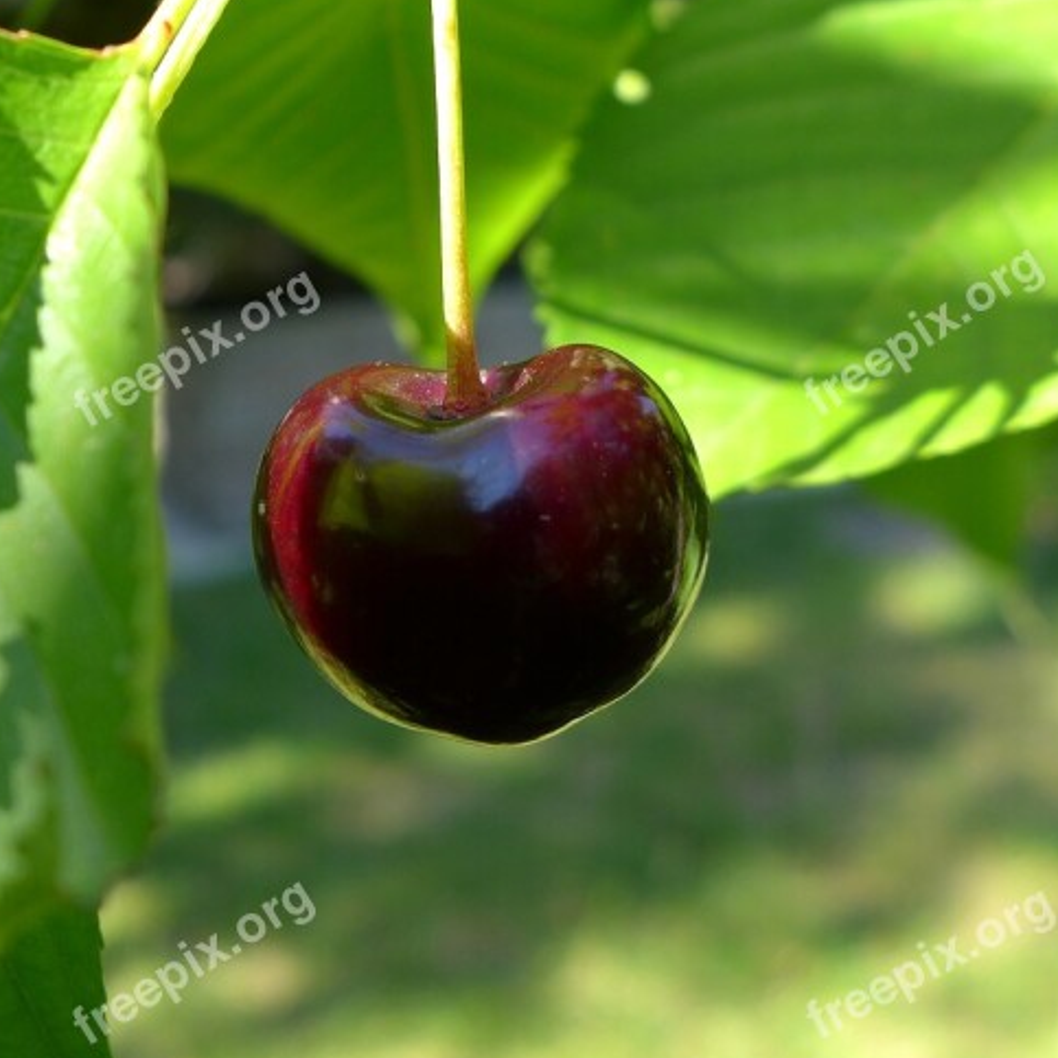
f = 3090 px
| camera range to the cherry at (485,539) | 155 millimeters. |
| camera depth of the point at (612,437) | 157 millimeters. |
| the point at (921,283) camera depth | 191 millimeters. |
| the green leaf at (371,79) distance from viewpoint | 231 millimeters. |
